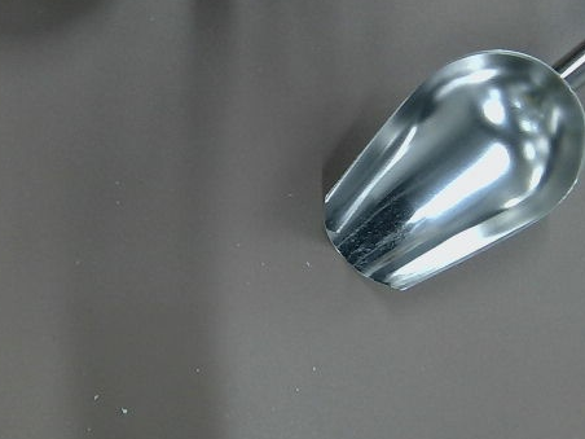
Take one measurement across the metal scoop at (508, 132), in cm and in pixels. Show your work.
Physical size ≈ 9.4 cm
Edges: (469, 56), (549, 210)
Size in the image = √((549 − 469)² + (210 − 56)²) = 174 px
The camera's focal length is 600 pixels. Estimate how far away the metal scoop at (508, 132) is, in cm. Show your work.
Distance from the camera = focal length × physical size / size in the image = 600 × 9.4 / 174 = 32.4 cm
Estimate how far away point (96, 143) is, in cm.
36.3
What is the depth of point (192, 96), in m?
0.361
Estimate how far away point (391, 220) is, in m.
0.339
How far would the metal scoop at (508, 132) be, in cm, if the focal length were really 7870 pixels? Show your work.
Distance from the camera = focal length × physical size / size in the image = 7870 × 9.4 / 174 = 425.2 cm
